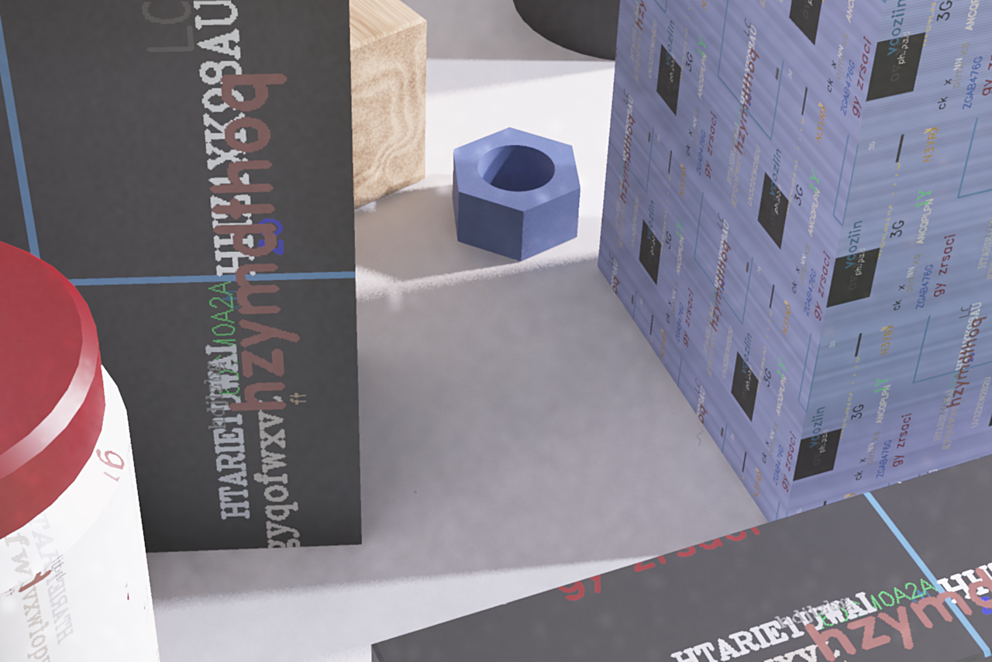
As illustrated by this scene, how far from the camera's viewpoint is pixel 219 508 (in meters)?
0.419

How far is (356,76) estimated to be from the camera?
1.615 ft

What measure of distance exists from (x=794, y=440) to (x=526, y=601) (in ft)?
0.261

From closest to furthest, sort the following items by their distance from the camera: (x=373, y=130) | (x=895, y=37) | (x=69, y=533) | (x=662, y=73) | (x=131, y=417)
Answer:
(x=69, y=533)
(x=895, y=37)
(x=131, y=417)
(x=662, y=73)
(x=373, y=130)

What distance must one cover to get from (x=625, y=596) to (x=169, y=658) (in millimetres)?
101

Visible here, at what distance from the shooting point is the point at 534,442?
0.457m

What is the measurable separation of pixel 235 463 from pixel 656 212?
120mm

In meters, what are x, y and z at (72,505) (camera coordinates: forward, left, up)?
(0.279, 0.061, -0.025)

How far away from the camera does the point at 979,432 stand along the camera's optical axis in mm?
437

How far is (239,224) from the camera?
0.367 m

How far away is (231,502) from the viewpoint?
41.8 cm

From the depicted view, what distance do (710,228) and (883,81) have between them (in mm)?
86

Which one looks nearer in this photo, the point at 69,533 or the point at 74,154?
the point at 69,533

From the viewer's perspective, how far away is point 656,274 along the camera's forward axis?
46.8 cm

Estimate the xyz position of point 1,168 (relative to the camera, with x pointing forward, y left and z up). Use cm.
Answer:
(35.4, 9.1, 3.0)

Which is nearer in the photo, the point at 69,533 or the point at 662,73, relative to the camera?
the point at 69,533

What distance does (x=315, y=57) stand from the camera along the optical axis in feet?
1.127
